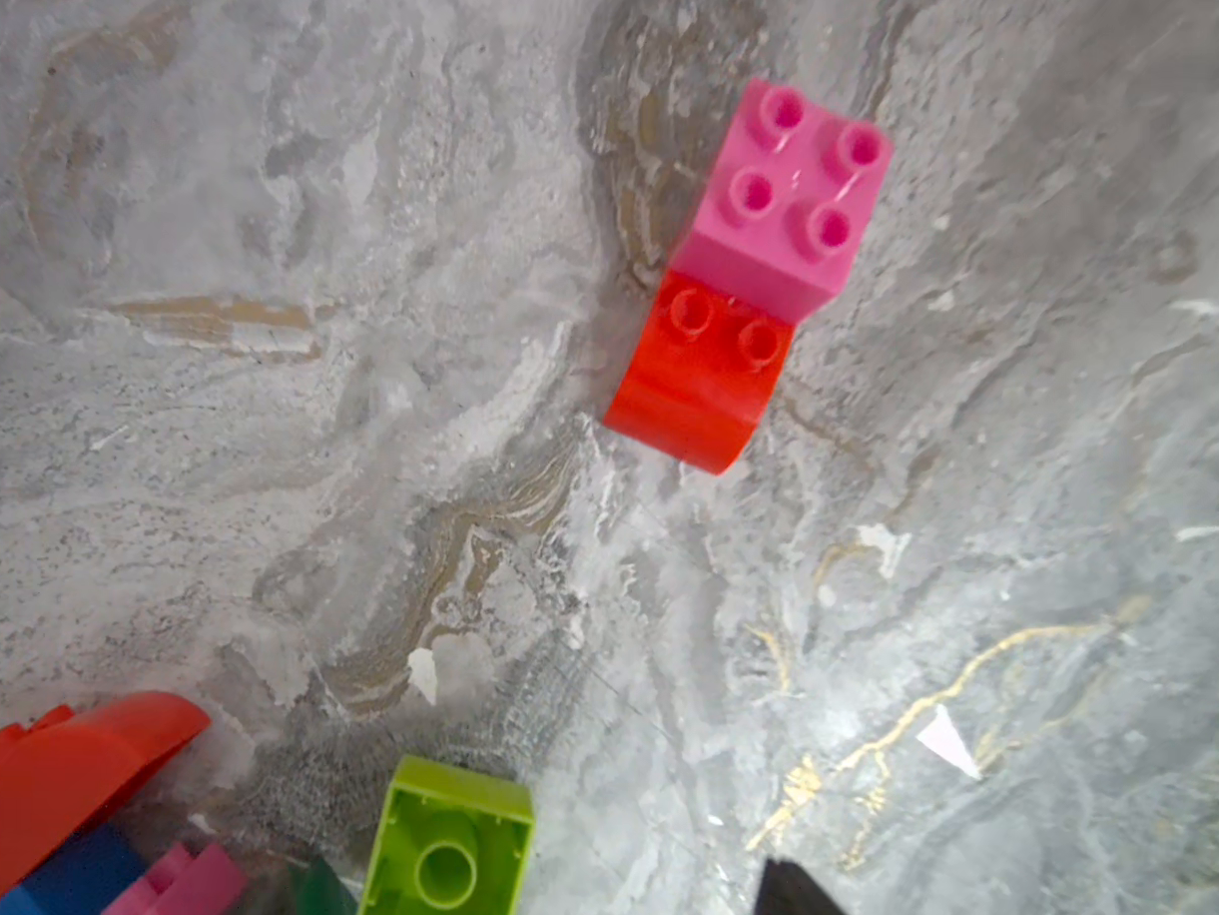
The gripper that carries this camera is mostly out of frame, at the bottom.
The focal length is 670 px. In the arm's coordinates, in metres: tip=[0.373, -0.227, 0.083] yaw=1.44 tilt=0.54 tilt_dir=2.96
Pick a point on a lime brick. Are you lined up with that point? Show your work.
Lime brick: at (443, 865)
Going straight down, the gripper lands at: (519, 758)
Offset right in the picture ~ -0.016 m
Offset up in the picture ~ -0.017 m
Picture right, in the arm's axes = (cos(yaw), sin(yaw)) = (cos(1.44), sin(1.44)) = (0.130, 0.991)
Picture up, in the arm's axes = (-sin(yaw), cos(yaw)) = (-0.991, 0.130)
Move = offset right * picture right + offset up * picture up = -0.016 * (0.130, 0.991) + (-0.017) * (-0.991, 0.130) = (0.015, -0.018) m
Target = tip + move = (0.373, -0.227) + (0.015, -0.018) = (0.388, -0.245) m
Distance to move = sqrt(0.015**2 + (-0.018)**2) = 0.023 m
Lined up (within 0.02 m)? 0.023 >= 0.02, so no
